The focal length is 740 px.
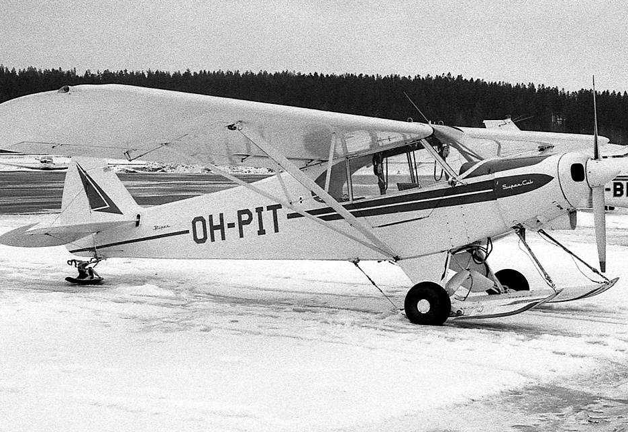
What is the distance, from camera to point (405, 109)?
47.4 metres

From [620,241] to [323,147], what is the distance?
27.8 feet

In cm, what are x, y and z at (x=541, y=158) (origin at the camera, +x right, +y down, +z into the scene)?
(220, -56, 718)

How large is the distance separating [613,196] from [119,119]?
38.0 ft

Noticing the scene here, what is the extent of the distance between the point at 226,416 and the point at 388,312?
3731 mm

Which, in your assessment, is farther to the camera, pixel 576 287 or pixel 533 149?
pixel 533 149

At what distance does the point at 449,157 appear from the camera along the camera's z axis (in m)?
7.72

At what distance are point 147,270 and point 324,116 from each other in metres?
5.10

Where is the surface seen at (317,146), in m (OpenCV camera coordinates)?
(0.03, -0.74, 7.88)

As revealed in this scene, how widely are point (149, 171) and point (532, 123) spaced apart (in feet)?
98.3

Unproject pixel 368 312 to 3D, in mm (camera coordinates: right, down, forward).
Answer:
(584, 1028, 7875)

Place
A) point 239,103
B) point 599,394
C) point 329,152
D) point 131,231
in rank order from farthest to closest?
point 131,231 → point 329,152 → point 239,103 → point 599,394

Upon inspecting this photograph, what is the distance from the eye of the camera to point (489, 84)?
182 feet

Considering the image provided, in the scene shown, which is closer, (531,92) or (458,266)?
(458,266)

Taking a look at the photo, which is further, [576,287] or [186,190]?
[186,190]

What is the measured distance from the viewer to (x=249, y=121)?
22.1ft

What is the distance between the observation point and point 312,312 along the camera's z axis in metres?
7.86

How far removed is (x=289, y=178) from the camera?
847 cm

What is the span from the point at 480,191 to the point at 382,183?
112 centimetres

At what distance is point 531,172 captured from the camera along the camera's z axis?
704 cm

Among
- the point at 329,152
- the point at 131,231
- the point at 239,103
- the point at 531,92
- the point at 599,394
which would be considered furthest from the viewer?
the point at 531,92

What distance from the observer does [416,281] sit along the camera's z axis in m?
7.79

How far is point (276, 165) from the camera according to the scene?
7.66 metres
